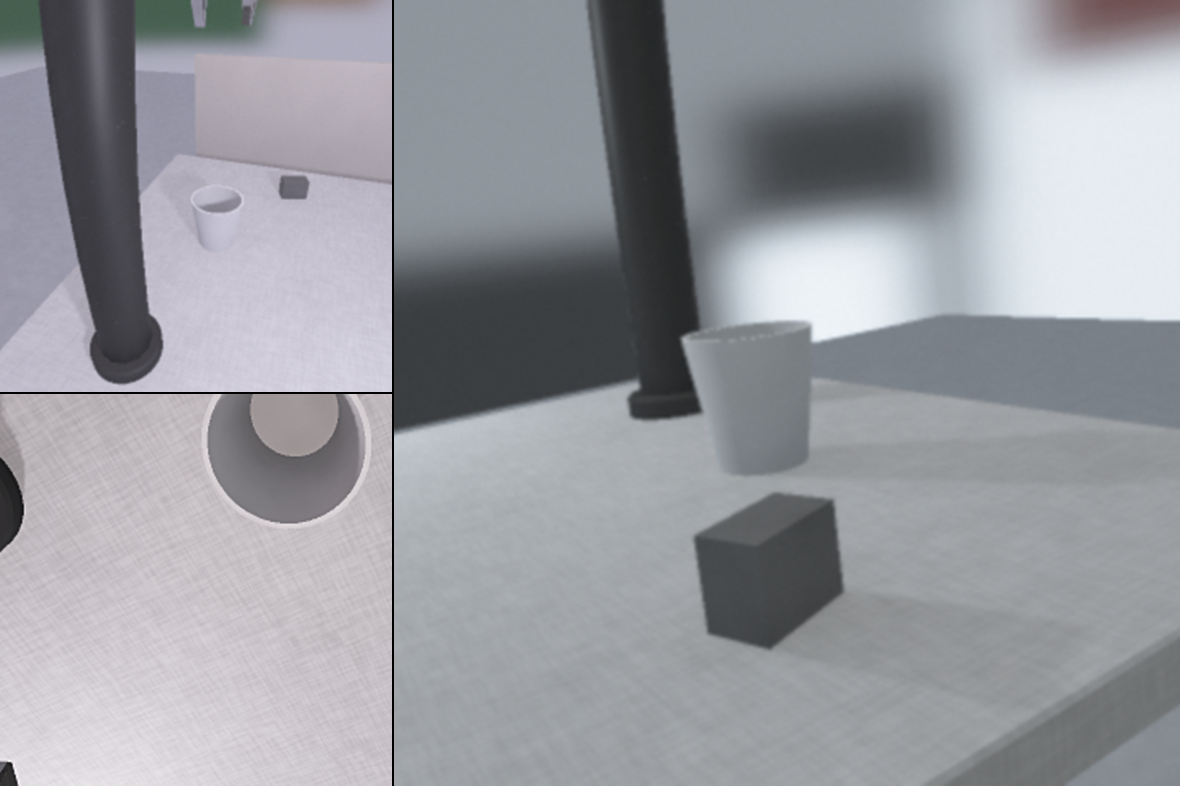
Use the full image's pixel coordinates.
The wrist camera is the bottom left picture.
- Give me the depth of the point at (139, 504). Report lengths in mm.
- 476 millimeters
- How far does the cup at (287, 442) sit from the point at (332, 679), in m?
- 0.189 meters
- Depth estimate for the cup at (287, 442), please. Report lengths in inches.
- 17.1 inches
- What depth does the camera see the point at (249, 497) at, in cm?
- 37.8 centimeters
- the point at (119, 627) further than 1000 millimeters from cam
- No
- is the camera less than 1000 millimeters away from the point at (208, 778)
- Yes
